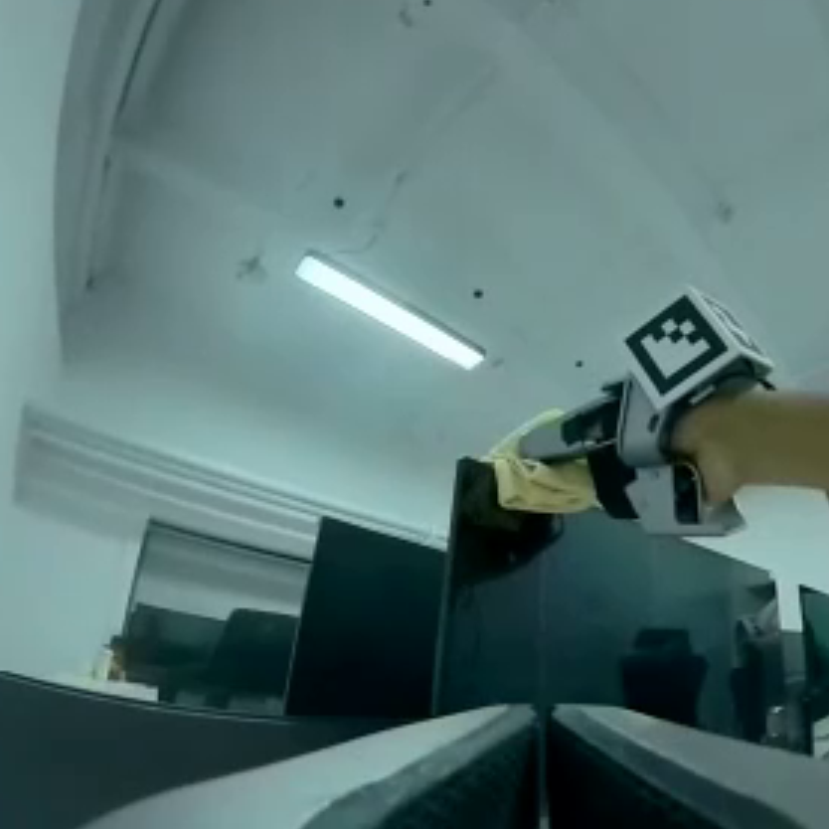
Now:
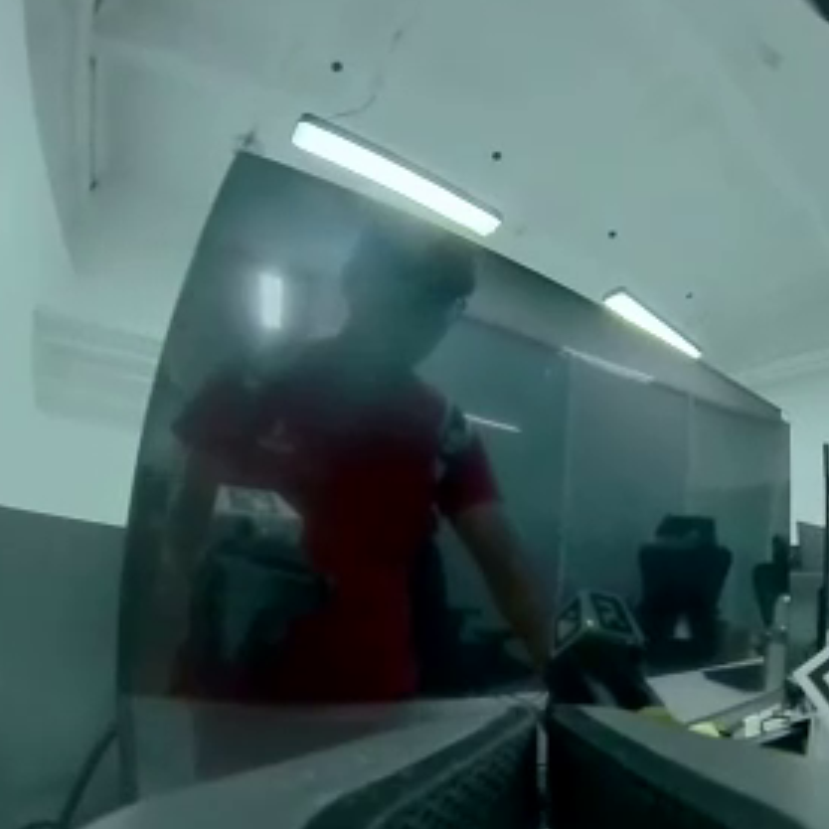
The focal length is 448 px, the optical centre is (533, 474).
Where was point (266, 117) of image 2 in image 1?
[272, 246]
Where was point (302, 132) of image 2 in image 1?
[306, 266]
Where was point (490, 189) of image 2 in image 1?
[475, 327]
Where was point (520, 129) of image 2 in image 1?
[501, 271]
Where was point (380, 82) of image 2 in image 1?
[382, 223]
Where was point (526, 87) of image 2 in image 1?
[509, 235]
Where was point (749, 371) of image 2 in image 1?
hidden
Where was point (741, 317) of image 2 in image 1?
hidden
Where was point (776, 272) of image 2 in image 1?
hidden
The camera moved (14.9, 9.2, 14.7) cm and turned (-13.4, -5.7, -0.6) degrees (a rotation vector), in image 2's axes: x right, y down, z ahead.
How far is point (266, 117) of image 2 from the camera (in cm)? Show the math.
Match in image 1: (272, 246)
Lens distortion: too large to triangulate
Estimated depth ≈ 205.8 cm
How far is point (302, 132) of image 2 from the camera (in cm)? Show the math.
Match in image 1: (306, 266)
Lens distortion: too large to triangulate
Estimated depth ≈ 171.7 cm
